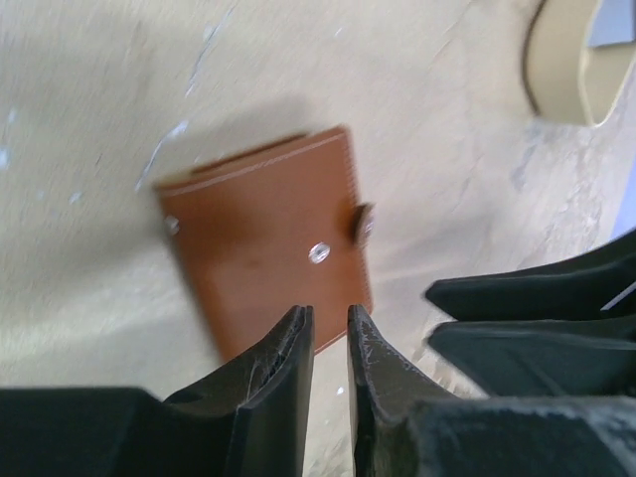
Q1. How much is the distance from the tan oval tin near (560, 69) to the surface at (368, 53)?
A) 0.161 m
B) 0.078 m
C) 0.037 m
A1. A

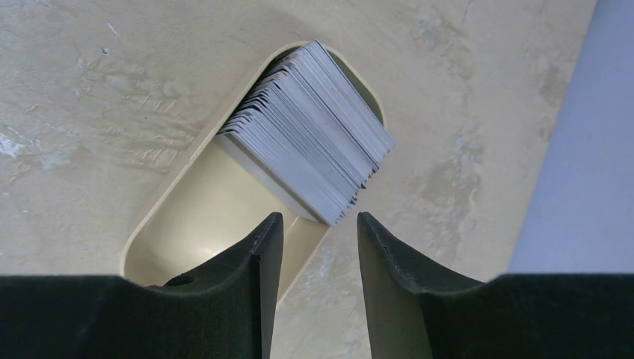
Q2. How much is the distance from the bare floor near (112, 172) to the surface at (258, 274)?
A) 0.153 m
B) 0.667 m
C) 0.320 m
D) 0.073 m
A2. A

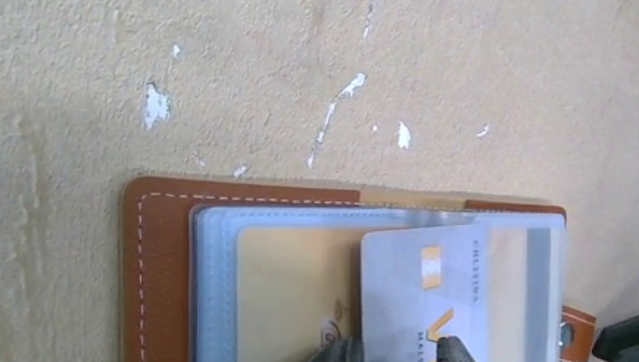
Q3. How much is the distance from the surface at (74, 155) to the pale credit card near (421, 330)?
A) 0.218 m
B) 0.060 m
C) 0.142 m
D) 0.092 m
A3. D

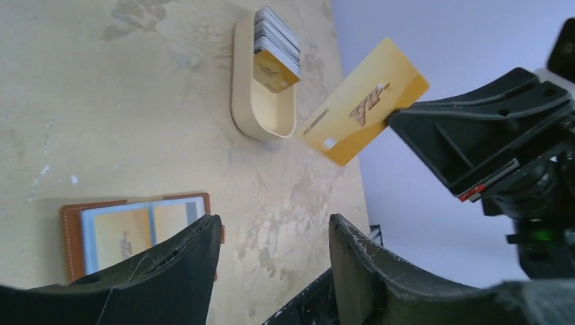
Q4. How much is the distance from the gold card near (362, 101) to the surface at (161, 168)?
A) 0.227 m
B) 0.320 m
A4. A

